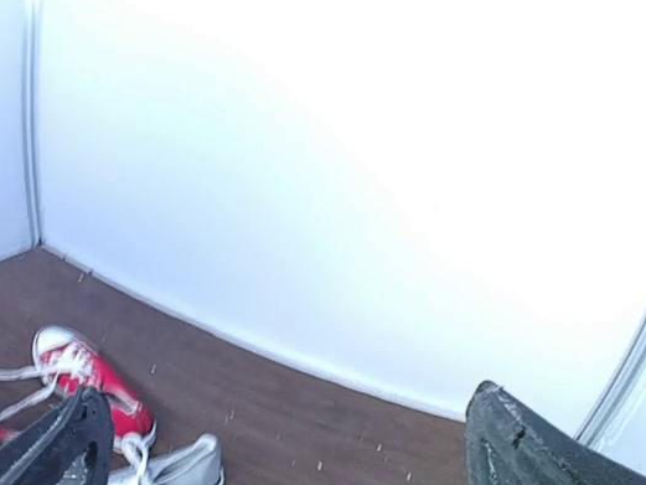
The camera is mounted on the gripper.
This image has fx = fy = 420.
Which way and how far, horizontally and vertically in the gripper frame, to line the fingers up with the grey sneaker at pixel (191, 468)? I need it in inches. Left by 3.7 inches / down by 12.3 inches.
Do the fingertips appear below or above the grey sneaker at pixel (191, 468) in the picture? Above.
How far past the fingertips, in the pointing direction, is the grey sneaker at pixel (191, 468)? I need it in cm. 14.9 centimetres.
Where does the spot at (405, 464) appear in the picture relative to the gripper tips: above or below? Below.
